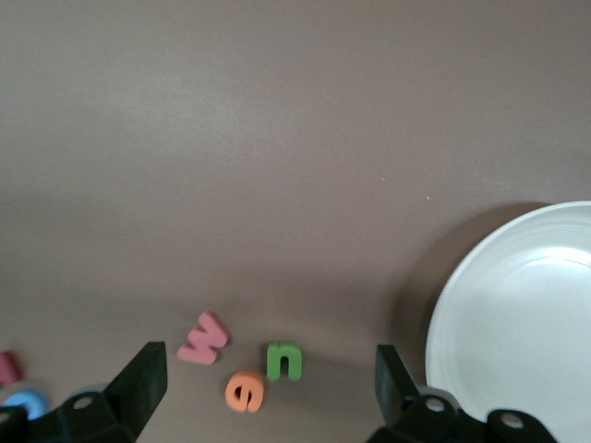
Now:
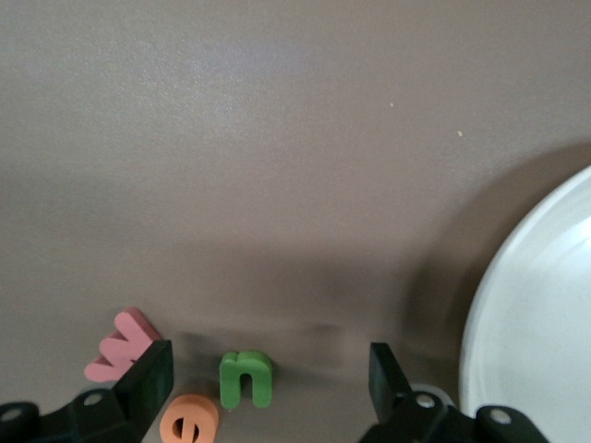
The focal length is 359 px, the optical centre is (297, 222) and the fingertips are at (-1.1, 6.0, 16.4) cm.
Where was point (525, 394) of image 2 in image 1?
[476, 374]
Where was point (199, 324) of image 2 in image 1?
[253, 322]
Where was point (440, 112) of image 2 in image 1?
[415, 183]
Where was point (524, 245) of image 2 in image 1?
[468, 273]
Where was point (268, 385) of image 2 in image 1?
[299, 364]
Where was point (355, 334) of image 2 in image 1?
[357, 332]
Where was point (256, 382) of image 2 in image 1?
[291, 362]
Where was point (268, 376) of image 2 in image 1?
[299, 358]
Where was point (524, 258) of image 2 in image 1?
[468, 282]
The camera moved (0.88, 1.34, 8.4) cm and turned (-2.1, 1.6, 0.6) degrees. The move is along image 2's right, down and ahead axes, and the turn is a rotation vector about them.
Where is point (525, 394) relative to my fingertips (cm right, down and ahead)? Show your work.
Same point in image 1: (476, 374)
Lens distortion: small
With the camera's turn undone = (476, 374) rotated by (2.1, -1.6, -0.6) degrees = (463, 355)
Disparity in x = 463 − 525 = -62 px
Pixels from centre = 463 − 297 = 166 px
Depth = (focal length × move right − pixels from centre × move ahead) ÷ disparity = (359 × 0.88 − 166 × 8.4) ÷ (-62) = (315.92 − 1394.4) ÷ (-62) = -1078.48 ÷ (-62) = 17.4 cm
Right of the camera ≈ 11.3 cm
Down from the camera ≈ 8.4 cm
Offset = (right, down, depth) − fingertips = (11.3, 8.4, 17.4) − (-1.1, 6.0, 16.4) = (12.4, 2.4, 1.0) cm
Between the fingers? no
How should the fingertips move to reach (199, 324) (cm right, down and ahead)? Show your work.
Same point in image 1: (253, 322)
Lens distortion: small
With the camera's turn undone = (253, 322) rotated by (2.1, -1.6, -0.6) degrees = (244, 309)
Disparity in x = 244 − 199 = 45 px
Pixels from centre = 244 − 297 = -53 px
Depth = (focal length × move right − pixels from centre × move ahead) ÷ disparity = (359 × 0.88 − (-53) × 8.4) ÷ 45 = (315.92 − (-445.2)) ÷ 45 = 761.12 ÷ 45 = 16.9 cm
Right of the camera = (x − centre x) × depth ÷ focal length = (199 − 297) × 16.9 ÷ 359 = -4.6 cm
Down from the camera = (y − centre y) × depth ÷ focal length = (324 − 222) × 16.9 ÷ 359 = 4.8 cm
Offset = (right, down, depth) − fingertips = (-4.6, 4.8, 16.9) − (-1.1, 6.0, 16.4) = (-3.5, -1.2, 0.5) cm
Between the fingers? maybe
